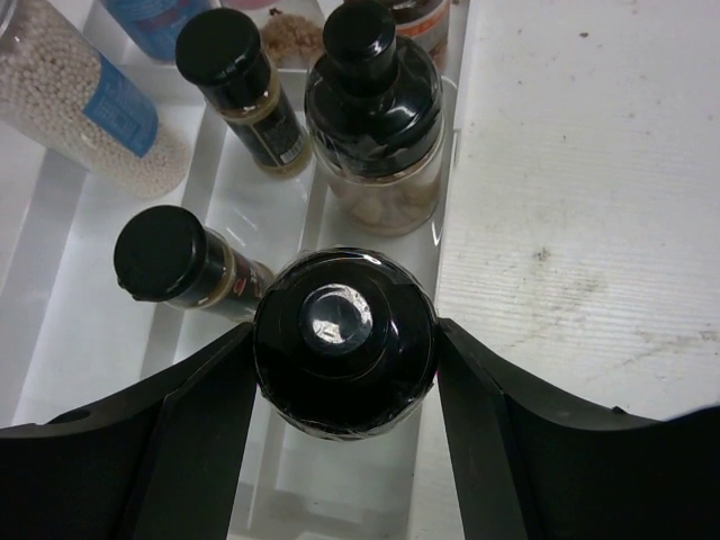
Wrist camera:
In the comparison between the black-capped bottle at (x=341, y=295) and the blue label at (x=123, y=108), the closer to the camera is the black-capped bottle.
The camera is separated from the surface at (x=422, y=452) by 244 millimeters.
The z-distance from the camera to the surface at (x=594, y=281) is 257 millimeters.
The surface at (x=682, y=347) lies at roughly 243 millimeters from the camera.
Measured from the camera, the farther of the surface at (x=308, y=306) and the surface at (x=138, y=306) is the surface at (x=138, y=306).
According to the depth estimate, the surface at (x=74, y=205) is 311 millimeters from the camera.
